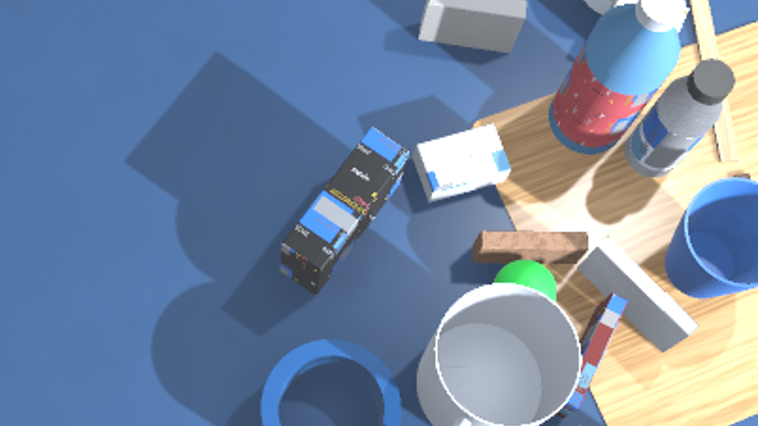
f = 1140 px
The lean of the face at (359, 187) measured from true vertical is 90 deg.
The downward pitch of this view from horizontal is 70 deg.
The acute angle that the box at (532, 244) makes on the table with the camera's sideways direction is 1 deg.
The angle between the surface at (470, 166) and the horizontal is 0 deg.
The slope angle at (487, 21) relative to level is 88 deg.
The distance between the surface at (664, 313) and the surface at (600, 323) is 1.8 inches.
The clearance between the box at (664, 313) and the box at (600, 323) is 0.3 inches.
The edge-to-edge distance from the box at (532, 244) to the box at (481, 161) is 1.7 inches.
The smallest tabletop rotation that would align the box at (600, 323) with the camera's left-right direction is 63 deg.
